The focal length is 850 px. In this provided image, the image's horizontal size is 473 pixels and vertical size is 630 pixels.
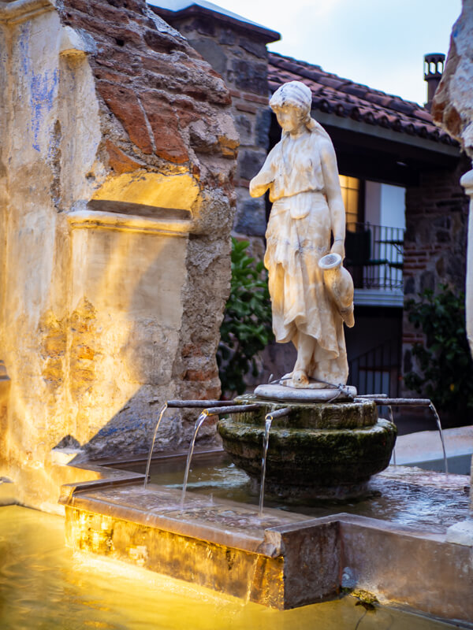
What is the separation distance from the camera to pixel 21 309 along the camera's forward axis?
5.24 metres

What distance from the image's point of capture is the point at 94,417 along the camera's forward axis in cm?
499

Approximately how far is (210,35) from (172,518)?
5502mm

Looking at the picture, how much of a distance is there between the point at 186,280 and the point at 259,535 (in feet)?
7.45

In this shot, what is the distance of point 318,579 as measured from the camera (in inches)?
136

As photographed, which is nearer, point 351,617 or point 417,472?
point 351,617

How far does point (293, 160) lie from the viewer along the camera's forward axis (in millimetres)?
4484

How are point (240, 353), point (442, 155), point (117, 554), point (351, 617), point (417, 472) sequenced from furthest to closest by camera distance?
point (442, 155) > point (240, 353) > point (417, 472) > point (117, 554) > point (351, 617)

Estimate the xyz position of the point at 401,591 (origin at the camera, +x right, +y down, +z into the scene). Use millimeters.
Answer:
(653, 1095, 3363)

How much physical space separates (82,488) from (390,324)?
11.5 metres

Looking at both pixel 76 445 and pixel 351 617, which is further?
pixel 76 445

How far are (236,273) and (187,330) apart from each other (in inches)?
67.2

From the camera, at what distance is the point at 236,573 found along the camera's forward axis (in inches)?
137

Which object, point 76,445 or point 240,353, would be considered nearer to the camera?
point 76,445

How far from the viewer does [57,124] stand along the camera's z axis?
4.97 metres

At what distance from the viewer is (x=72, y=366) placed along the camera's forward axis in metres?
4.97

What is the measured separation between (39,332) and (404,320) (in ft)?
21.5

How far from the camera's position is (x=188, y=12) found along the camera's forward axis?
7.85m

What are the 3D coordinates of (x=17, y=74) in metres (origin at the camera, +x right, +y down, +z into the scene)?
(-1.36, -1.50, 5.30)

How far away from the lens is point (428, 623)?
126 inches

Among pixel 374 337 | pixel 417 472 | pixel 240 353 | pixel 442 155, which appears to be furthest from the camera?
pixel 374 337

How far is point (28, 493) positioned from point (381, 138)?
5.70m

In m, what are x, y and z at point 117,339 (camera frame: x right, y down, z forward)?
(-0.71, 0.14, 5.09)
